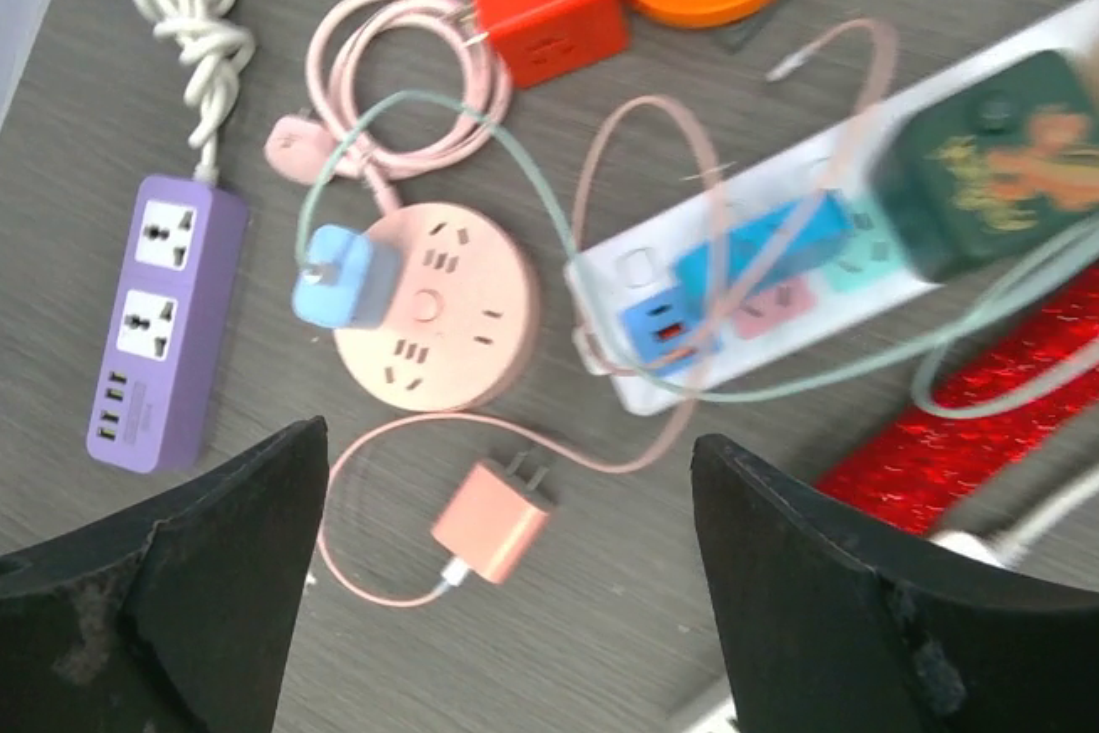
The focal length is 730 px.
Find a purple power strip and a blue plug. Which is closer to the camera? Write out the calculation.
Purple power strip: pixel (189, 216), depth ≈ 38.6 cm
Blue plug: pixel (352, 266), depth ≈ 30.9 cm
Compare the depths: 30.9 < 38.6
Answer: blue plug
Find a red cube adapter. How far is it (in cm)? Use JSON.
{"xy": [550, 17], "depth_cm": 31.1}
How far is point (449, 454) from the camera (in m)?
0.373
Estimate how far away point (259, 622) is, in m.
0.114
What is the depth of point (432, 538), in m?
0.373
